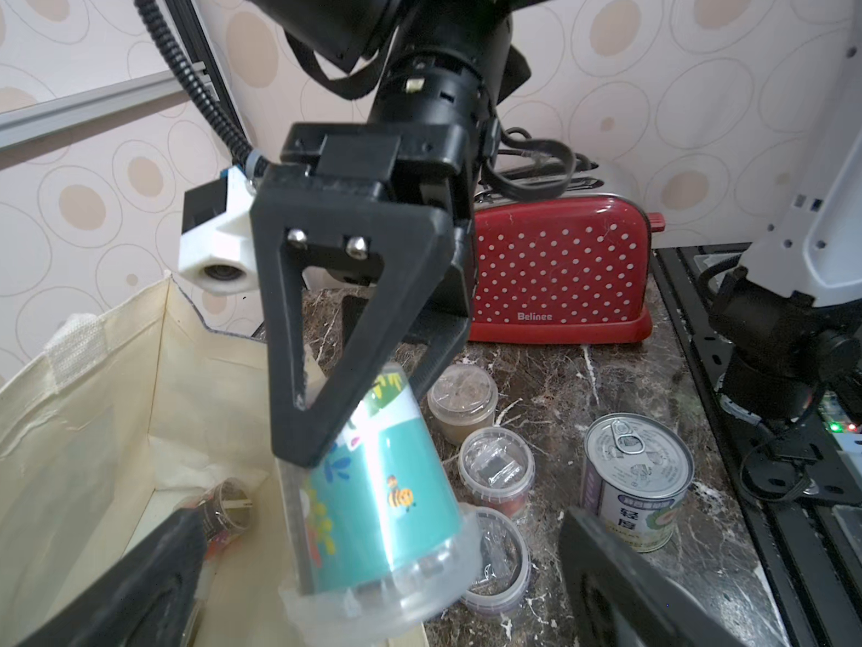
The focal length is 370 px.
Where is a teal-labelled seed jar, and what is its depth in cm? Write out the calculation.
Pixel: (381, 511)
Endpoints: (302, 504), (436, 450)
Apparent span = sqrt((436 - 302)**2 + (504 - 450)**2) = 144 px
Real span ~ 4.5 cm
Depth = focal length * real span / apparent span = 370 * 4.5 / 144 = 11.6 cm
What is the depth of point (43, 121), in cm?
45.5
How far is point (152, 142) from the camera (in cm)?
61.2
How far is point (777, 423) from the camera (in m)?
0.348
